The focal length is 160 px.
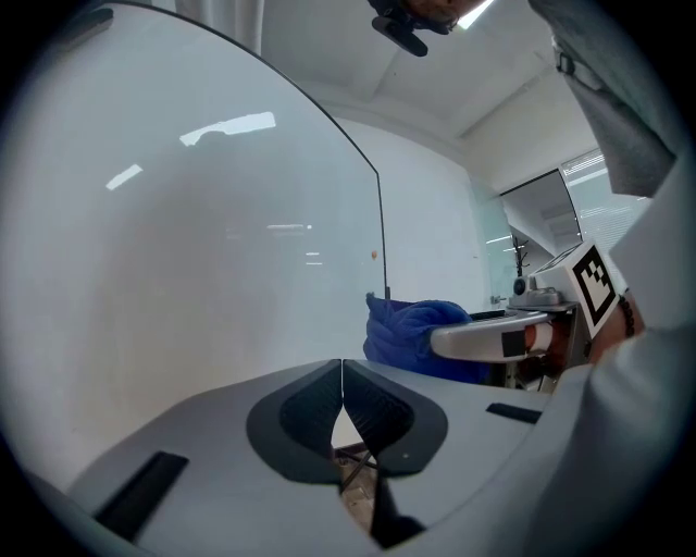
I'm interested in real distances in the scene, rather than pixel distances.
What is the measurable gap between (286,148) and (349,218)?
0.847 feet

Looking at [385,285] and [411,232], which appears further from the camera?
[411,232]

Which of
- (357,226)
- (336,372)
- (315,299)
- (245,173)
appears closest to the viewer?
(336,372)

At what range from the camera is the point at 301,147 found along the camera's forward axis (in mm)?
322

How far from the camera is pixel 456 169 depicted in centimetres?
150.7

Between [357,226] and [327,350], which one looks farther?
[357,226]

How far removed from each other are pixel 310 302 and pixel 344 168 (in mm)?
442

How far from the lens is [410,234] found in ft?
3.613

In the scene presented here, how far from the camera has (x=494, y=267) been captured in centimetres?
149.6

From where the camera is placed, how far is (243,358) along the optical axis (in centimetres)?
20.7

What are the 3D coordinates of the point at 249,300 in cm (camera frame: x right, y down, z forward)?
(-14.9, 3.4, 22.6)

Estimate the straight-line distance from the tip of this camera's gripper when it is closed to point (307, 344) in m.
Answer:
0.239

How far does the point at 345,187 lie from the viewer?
47.5 centimetres

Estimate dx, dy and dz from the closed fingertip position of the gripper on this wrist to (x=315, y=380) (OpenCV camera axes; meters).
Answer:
(-0.024, -0.001, -0.034)

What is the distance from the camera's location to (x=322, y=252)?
374 millimetres

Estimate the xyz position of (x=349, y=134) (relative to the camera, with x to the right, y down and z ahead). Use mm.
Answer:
(16, -1155, 1063)

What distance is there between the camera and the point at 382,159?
1125 millimetres

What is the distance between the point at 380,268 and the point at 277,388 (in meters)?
0.624

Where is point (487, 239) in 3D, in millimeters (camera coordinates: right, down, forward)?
(1606, -443, 1520)

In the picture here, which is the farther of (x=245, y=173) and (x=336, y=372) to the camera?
(x=245, y=173)

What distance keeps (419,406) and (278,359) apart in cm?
27.1

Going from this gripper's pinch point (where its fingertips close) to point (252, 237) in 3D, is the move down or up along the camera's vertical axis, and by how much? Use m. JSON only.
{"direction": "up", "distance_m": 0.118}

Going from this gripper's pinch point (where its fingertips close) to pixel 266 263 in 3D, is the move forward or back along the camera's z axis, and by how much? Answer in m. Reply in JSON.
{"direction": "forward", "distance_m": 0.146}

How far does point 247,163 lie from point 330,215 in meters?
0.225

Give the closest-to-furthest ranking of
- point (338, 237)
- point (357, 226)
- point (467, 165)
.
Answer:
point (338, 237) → point (357, 226) → point (467, 165)

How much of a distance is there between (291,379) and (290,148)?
16.34 inches

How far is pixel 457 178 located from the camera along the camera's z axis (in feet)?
4.831
